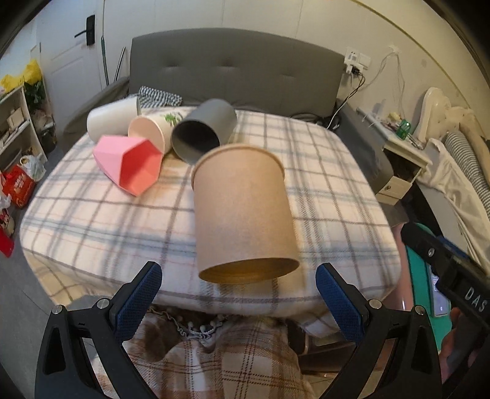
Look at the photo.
**Question:** I need to know which is nearer the camera, the plaid blanket at pixel <87, 236> or the brown paper cup at pixel <245, 238>.
**Answer:** the brown paper cup

**Question:** How wide is the brown paper cup at pixel <245, 238> from the gripper's point of view? A rough figure will do.
**Answer:** It measures about 3 inches.

**Question:** What distance is the pink hexagonal cup at pixel <130, 161> from the camera at? A rough figure will do.
**Answer:** It's about 7 inches away.

**Question:** How far apart, point to point, are the plaid blanket at pixel <87, 236> and the brown paper cup at pixel <245, 238>? A rough figure will do.
**Answer:** It's about 7 inches.

